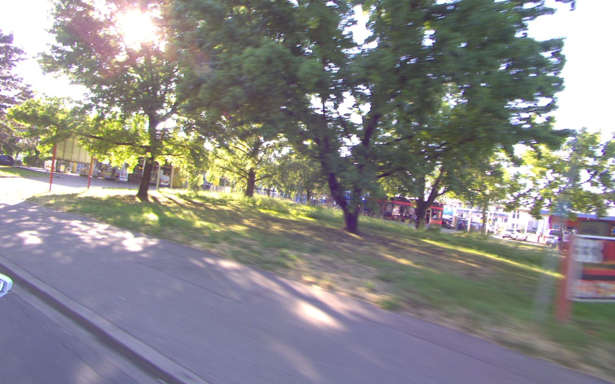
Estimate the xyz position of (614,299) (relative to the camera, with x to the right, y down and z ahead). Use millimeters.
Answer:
(4633, 1440, 4788)

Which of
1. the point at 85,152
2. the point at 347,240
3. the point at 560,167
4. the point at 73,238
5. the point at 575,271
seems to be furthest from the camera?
the point at 560,167

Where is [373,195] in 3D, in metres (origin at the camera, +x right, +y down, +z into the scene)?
(1.83, -0.14, 8.95)

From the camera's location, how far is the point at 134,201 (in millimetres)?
15422

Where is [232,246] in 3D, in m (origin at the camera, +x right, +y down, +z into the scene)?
(-1.75, 1.00, 7.19)

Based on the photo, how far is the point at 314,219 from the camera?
1680 cm

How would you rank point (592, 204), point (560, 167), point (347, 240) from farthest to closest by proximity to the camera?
point (592, 204) > point (560, 167) > point (347, 240)

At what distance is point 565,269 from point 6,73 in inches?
1543

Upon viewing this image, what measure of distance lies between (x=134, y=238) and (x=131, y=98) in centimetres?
897

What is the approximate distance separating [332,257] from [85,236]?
5.38 metres

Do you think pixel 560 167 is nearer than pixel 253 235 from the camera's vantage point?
No

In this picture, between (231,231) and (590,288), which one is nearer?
(590,288)

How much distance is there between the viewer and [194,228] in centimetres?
870

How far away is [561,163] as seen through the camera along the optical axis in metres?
23.4

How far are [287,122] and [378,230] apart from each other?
8.12 m

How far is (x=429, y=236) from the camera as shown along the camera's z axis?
46.7 ft

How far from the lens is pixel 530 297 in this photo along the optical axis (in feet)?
20.3

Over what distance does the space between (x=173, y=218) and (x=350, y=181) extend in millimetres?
5628

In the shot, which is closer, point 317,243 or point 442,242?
point 317,243

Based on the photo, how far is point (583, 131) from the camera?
13.0ft

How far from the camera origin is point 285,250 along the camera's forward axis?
7343 mm

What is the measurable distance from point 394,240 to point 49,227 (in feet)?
33.3

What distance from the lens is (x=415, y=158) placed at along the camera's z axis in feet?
34.9
